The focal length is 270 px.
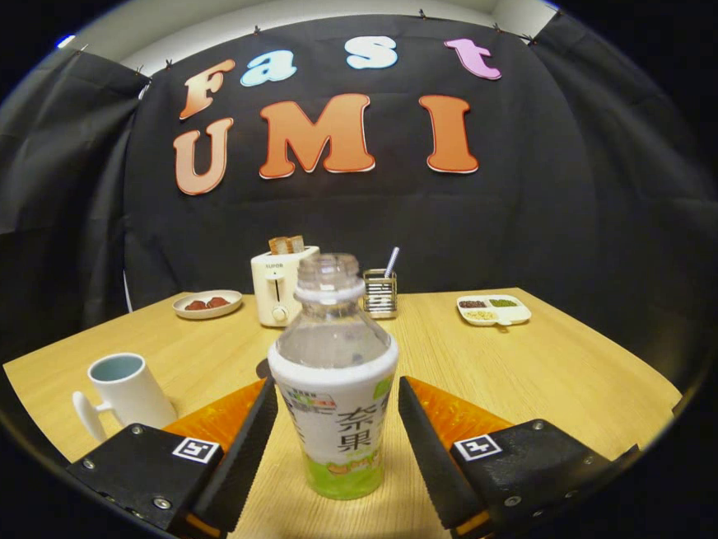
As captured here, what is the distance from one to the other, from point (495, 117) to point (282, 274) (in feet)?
2.57

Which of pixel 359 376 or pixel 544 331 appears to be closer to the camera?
pixel 359 376

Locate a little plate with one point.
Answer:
(207, 303)

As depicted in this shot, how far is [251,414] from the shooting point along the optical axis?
0.10 m

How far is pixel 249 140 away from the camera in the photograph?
707mm

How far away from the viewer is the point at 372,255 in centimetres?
71.9

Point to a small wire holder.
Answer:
(380, 293)

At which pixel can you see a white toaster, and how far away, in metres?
[279,285], 0.488 metres

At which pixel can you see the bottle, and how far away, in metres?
[334, 381], 0.100 metres

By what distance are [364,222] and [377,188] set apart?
11.2 cm

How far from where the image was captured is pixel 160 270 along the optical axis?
862 mm

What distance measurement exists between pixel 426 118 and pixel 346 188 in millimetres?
336

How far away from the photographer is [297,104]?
66.6 centimetres

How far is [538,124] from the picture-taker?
1.938 ft

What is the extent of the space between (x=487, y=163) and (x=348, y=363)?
29.50 inches

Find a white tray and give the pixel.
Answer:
(494, 309)

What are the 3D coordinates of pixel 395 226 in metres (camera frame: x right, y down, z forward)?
(0.097, -0.130, 0.697)

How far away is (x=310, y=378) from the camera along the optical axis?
101 millimetres

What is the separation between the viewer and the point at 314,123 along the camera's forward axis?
26.31 inches

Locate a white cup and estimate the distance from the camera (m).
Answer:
(126,392), 0.160 m

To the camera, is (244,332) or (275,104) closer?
(244,332)

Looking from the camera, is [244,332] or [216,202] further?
[216,202]

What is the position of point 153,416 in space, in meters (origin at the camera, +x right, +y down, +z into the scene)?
(-0.212, 0.180, 0.178)
